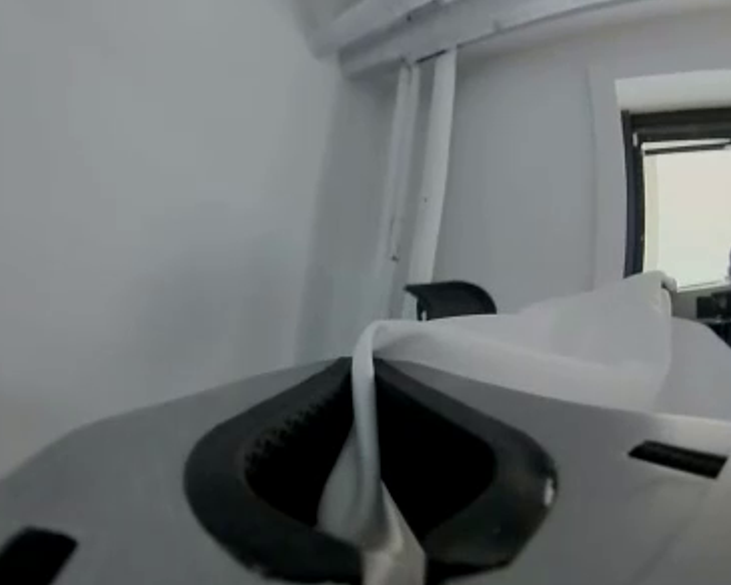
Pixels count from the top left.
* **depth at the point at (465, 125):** 1149mm
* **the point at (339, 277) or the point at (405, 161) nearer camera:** The point at (405, 161)
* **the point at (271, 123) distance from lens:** 1072mm
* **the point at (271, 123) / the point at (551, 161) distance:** 1119mm
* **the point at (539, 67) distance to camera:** 898mm
